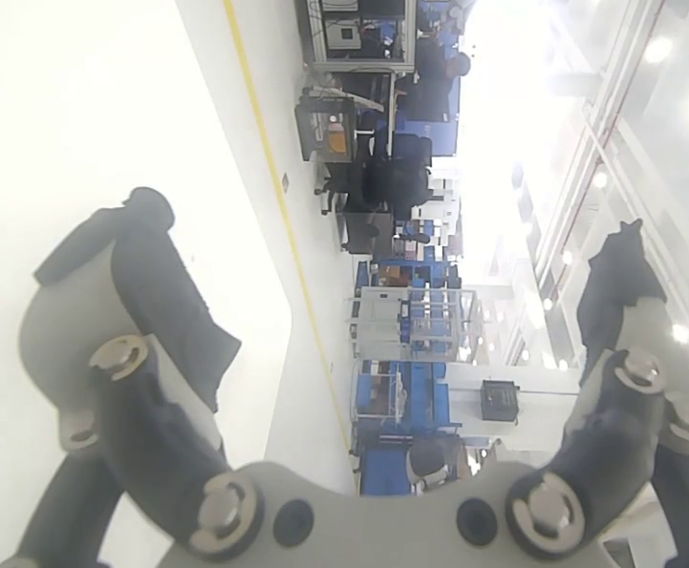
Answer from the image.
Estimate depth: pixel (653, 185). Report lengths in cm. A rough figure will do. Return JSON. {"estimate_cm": 482}
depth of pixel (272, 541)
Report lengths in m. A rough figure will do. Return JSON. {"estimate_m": 0.08}
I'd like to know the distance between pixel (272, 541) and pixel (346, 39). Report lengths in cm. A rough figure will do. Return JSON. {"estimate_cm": 344}
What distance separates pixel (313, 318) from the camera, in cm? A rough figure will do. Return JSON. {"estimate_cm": 406}
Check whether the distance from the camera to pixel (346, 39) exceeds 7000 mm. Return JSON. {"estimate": false}
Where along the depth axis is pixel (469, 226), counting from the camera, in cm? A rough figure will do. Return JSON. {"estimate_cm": 687}
